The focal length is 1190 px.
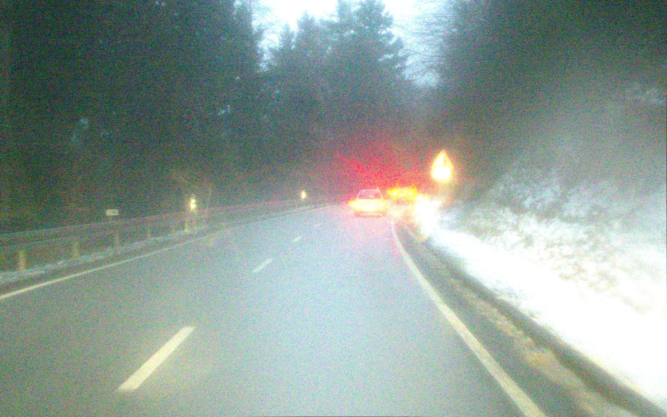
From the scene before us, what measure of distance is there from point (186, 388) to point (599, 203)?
1267 centimetres

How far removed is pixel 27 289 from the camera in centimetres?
1681

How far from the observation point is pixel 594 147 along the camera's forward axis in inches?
894

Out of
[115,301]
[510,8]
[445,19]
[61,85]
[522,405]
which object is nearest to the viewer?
[522,405]

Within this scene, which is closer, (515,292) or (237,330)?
(237,330)

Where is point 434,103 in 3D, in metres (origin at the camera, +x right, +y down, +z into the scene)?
(3.91, -3.80, 45.32)

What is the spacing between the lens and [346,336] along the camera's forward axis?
40.0ft

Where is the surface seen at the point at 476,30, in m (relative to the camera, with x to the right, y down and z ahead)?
(5.48, -6.51, 44.96)

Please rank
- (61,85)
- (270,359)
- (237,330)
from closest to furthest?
(270,359)
(237,330)
(61,85)

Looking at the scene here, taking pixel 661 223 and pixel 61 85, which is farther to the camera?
pixel 61 85

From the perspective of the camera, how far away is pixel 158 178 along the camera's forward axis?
4766 cm

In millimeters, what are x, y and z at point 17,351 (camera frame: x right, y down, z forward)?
(-2884, 1341, 10955)

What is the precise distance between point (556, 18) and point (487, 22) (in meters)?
11.3

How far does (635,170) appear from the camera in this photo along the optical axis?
62.6ft

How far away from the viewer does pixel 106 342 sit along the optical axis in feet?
37.0

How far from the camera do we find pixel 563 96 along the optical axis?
113ft

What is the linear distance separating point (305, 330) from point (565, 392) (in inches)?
153

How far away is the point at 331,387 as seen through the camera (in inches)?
359

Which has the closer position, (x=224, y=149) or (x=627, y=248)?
(x=627, y=248)

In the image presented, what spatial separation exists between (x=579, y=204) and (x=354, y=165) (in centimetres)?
2441

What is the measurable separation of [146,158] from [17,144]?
65.3 feet

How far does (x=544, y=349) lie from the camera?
1150 centimetres

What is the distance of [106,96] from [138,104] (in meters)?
5.43
